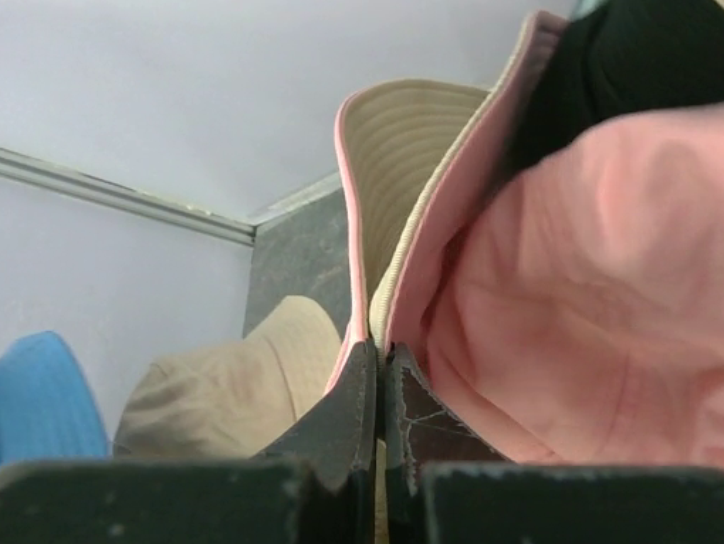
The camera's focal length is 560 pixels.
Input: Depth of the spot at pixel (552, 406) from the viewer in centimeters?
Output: About 18.4 centimetres
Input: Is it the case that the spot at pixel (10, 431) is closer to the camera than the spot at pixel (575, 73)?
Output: Nope
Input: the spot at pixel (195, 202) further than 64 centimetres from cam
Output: Yep
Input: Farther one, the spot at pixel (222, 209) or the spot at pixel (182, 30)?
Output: The spot at pixel (222, 209)
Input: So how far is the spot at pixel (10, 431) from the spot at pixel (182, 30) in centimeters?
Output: About 35.9 centimetres
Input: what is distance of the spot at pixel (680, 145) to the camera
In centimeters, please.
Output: About 12.7 centimetres
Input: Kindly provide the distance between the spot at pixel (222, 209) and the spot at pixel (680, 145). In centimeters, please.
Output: About 87.7 centimetres
